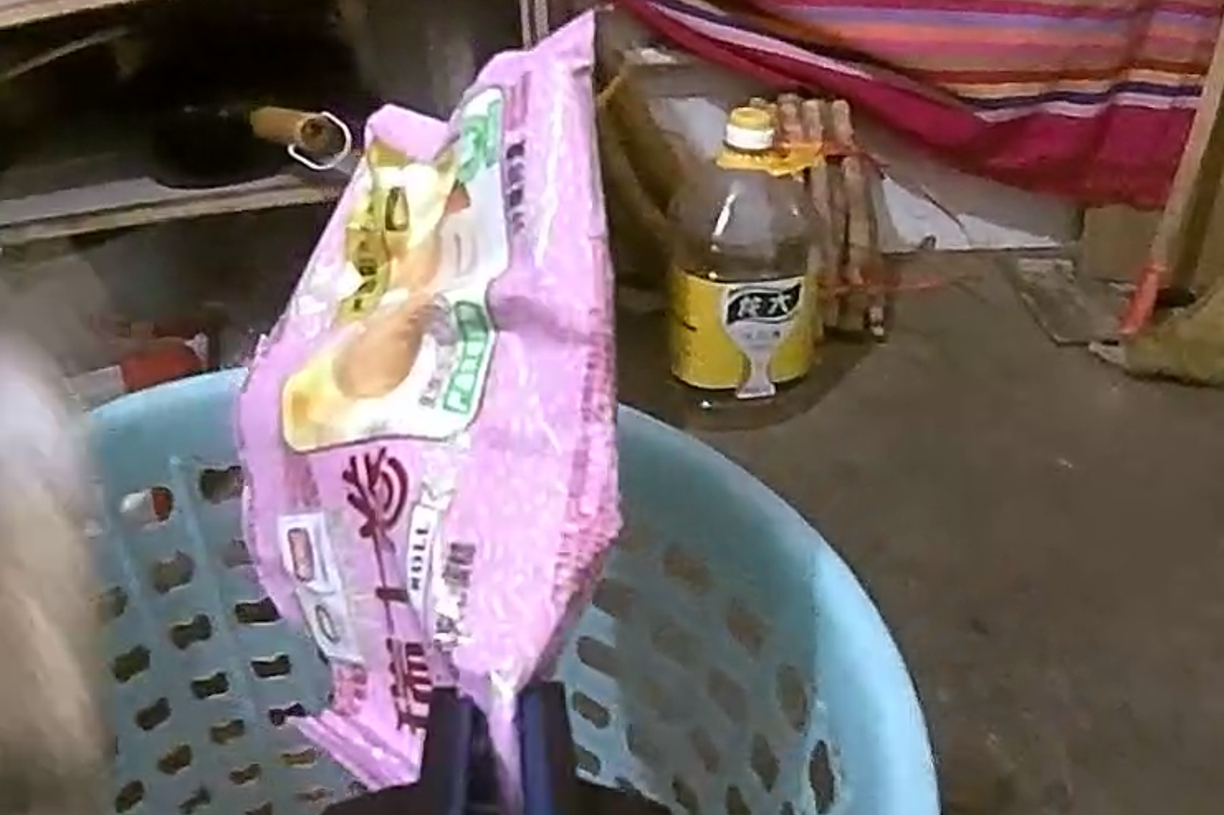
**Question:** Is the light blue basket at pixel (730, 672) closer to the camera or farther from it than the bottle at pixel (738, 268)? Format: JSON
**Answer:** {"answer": "closer"}

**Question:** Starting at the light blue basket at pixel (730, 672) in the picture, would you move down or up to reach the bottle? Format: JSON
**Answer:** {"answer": "up"}

